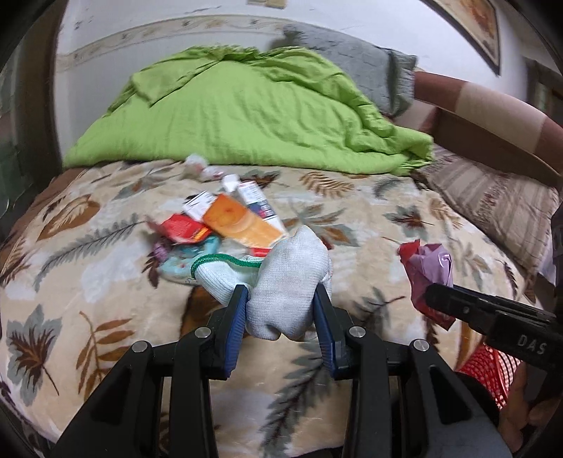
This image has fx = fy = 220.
**Point to an orange packet, then give the depth in mm.**
(x=239, y=222), 270 mm

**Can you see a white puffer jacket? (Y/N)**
N

**In the actual world, the spot at pixel (x=287, y=118) is how far from the spot at pixel (x=317, y=123)? Answer in a sentence.**
The actual distance between the spot at pixel (x=287, y=118) and the spot at pixel (x=317, y=123) is close to 110 mm.

**Give me the direct distance from the spot at pixel (x=397, y=175) to the spot at pixel (x=146, y=90). Answer in a sentence.**
The real-world distance between the spot at pixel (x=397, y=175) and the spot at pixel (x=146, y=90) is approximately 888 mm.

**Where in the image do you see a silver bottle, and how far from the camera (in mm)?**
This photo doesn't show any silver bottle.

**what is distance of the leaf-patterned blanket at pixel (x=369, y=226) to the camera
Answer in a sentence.**
The camera's distance to the leaf-patterned blanket at pixel (x=369, y=226) comes out to 378 mm.

